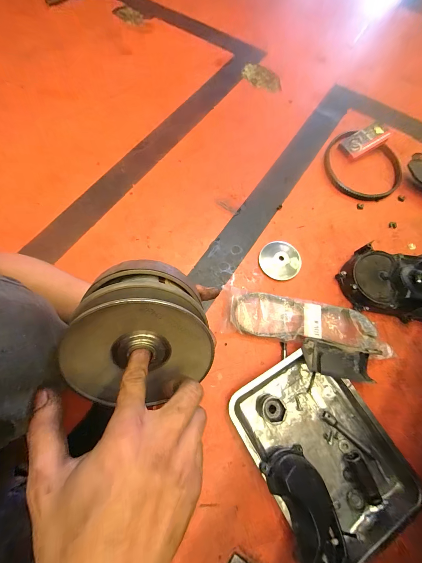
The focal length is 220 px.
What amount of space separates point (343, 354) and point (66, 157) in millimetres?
966

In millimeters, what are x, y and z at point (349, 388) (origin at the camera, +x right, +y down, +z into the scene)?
(299, 230, 485)

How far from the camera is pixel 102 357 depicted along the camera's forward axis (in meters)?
0.205

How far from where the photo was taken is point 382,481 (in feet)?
1.523

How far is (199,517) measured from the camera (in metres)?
0.438

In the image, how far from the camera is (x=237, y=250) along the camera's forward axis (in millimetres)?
637

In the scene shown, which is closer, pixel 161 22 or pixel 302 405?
pixel 302 405

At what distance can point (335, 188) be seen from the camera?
0.734 metres

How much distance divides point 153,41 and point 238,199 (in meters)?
0.838

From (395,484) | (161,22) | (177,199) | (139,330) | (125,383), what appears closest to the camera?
(125,383)

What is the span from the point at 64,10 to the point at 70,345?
1653mm

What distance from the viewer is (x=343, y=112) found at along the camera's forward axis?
32.44 inches

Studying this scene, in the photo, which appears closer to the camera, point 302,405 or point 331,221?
point 302,405

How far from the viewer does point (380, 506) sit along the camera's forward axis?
0.438m

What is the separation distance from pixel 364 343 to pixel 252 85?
0.993 m

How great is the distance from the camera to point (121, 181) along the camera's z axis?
0.722 metres

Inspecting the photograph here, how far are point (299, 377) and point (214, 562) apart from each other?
374 mm

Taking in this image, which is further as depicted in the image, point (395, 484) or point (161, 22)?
point (161, 22)

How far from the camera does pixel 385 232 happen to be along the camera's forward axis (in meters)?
0.682

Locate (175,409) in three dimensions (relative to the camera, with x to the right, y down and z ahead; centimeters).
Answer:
(-2.7, 9.8, 17.2)

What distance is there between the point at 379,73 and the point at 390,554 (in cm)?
160.9

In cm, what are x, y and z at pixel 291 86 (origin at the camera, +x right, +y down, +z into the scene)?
(32.0, -77.4, 89.0)

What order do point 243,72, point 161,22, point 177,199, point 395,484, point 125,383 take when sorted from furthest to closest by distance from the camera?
1. point 161,22
2. point 243,72
3. point 177,199
4. point 395,484
5. point 125,383
